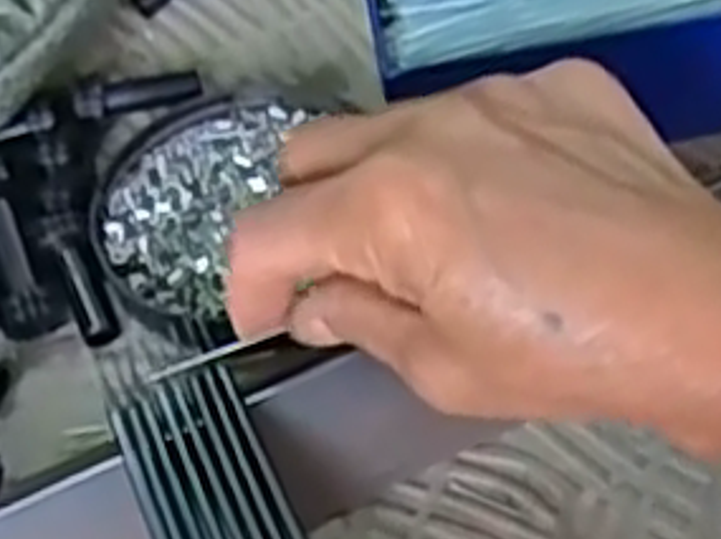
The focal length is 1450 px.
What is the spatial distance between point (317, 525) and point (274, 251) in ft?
0.26

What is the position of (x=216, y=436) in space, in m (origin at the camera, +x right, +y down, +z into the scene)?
(-0.033, 0.039, 0.344)

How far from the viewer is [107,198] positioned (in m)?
0.42

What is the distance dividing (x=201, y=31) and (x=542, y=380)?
9.26 inches

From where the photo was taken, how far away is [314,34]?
1.547ft

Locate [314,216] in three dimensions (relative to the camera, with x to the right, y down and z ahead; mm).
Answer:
(-9, -11, 302)

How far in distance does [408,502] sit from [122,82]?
0.575ft

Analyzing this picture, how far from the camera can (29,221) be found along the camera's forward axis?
417mm

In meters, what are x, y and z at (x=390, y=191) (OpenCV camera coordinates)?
(0.006, -0.015, 0.287)

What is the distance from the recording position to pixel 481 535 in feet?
1.14

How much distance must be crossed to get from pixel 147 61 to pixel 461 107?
19.7 centimetres

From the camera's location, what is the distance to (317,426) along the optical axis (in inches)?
13.98

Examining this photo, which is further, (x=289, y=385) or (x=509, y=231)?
(x=289, y=385)

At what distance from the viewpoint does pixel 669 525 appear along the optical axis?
0.34 metres

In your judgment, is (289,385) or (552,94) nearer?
(552,94)

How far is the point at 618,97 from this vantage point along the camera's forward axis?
0.31 metres

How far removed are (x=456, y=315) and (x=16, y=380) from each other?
159mm

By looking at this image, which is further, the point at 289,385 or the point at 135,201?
the point at 135,201

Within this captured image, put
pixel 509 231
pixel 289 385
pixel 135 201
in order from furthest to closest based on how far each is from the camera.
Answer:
1. pixel 135 201
2. pixel 289 385
3. pixel 509 231

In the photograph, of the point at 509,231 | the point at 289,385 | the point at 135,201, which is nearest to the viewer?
the point at 509,231

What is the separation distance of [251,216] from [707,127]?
16.3 cm

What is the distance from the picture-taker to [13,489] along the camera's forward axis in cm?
37.6

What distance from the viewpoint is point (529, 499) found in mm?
352
